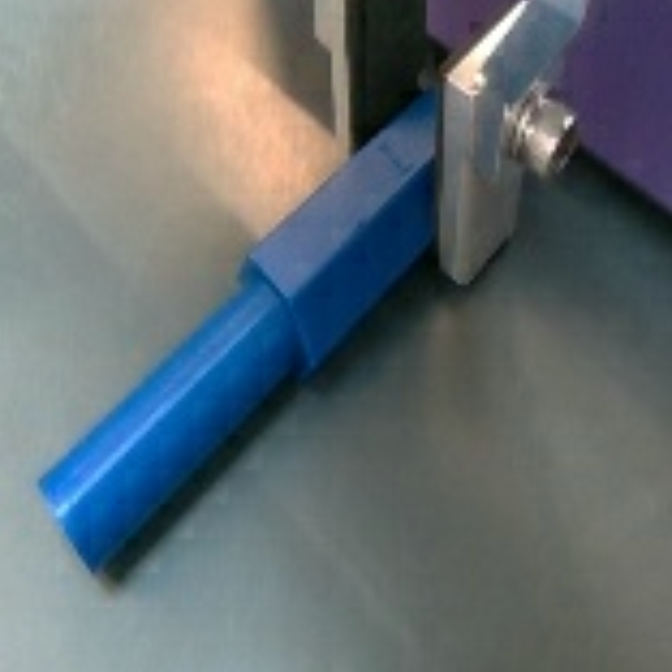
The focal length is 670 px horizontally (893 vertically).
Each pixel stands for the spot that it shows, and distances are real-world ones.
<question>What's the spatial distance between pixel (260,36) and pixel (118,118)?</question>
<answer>A string stretched from pixel (260,36) to pixel (118,118) would measure 4.1cm.</answer>
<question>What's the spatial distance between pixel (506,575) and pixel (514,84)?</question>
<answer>A string stretched from pixel (506,575) to pixel (514,84) would measure 6.5cm.</answer>
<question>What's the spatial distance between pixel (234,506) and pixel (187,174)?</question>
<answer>A string stretched from pixel (234,506) to pixel (187,174) would measure 6.7cm.</answer>
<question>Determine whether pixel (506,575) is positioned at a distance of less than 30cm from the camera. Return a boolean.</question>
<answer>True</answer>
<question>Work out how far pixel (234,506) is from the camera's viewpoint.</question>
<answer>The camera is separated from pixel (234,506) by 12.3cm.</answer>
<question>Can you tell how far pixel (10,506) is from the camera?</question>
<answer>The estimated depth of pixel (10,506) from the camera is 12.5cm.</answer>
